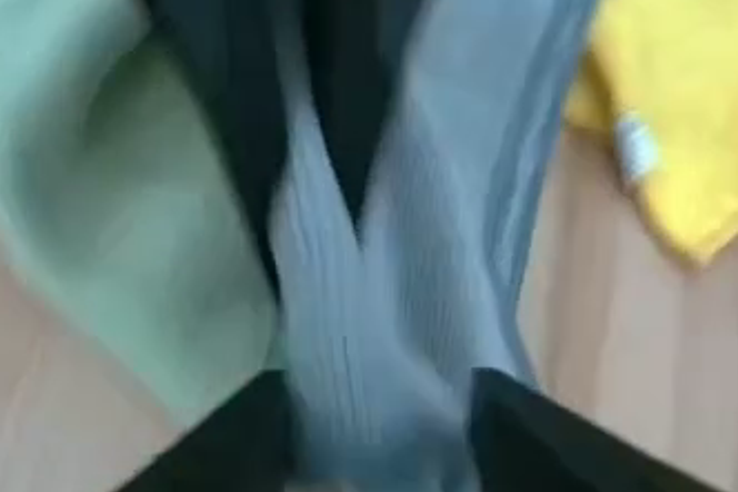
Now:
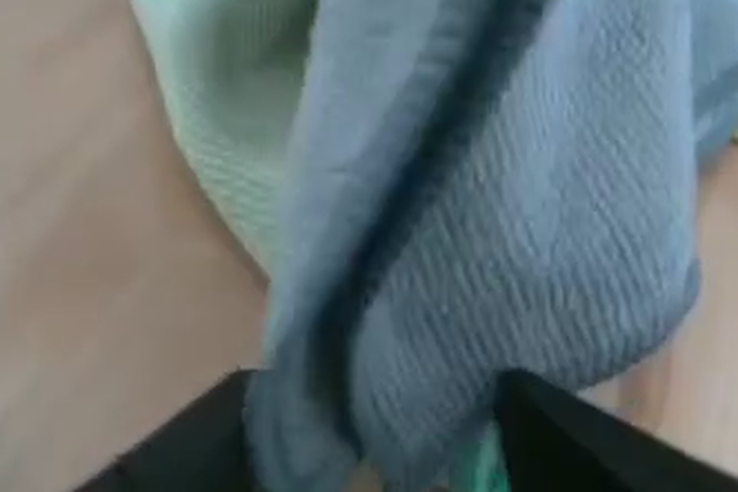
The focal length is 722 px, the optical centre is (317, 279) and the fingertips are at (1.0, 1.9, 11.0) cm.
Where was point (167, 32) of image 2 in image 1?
out of view
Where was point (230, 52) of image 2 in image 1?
[44, 164]
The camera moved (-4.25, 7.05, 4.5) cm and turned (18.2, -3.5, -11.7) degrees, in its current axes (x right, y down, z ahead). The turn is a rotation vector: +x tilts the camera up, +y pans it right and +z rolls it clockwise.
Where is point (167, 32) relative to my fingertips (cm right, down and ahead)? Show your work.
Same point in image 1: out of view, so can't triangulate
Estimated depth ≈ 15.5 cm
Right of the camera = (x − centre x) × depth ÷ focal length = (167 − 317) × 15.5 ÷ 722 = -3.2 cm
Down from the camera = (y − centre y) × depth ÷ focal length = (32 − 279) × 15.5 ÷ 722 = -5.3 cm
From the fingertips = (right, down, depth) − fingertips = (-3.2, -5.3, 15.5) − (1.0, 1.9, 11.0) = (-4.2, -7.2, 4.5) cm
Between the fingers? no
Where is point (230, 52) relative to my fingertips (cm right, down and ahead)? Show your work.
Same point in image 1: (44, 164)
Lens distortion: small
Without the rotation = (44, 164) rotated by (-18.2, 3.5, 11.7) degrees = (101, 346)
Shift in y = 346 − 52 = 294 px
Pixels from centre = 346 − 279 = 67 px
Depth = (focal length × move down − pixels from centre × move ahead) ÷ shift = (722 × 7.05 − 67 × 4.5) ÷ 294 = (5090.1 − 301.5) ÷ 294 = 4788.6 ÷ 294 = 16.3 cm
Right of the camera = (x − centre x) × depth ÷ focal length = (230 − 317) × 16.3 ÷ 722 = -2.0 cm
Down from the camera = (y − centre y) × depth ÷ focal length = (52 − 279) × 16.3 ÷ 722 = -5.1 cm
From the fingertips = (right, down, depth) − fingertips = (-2.0, -5.1, 16.3) − (1.0, 1.9, 11.0) = (-3.0, -7.0, 5.3) cm
Between the fingers? no
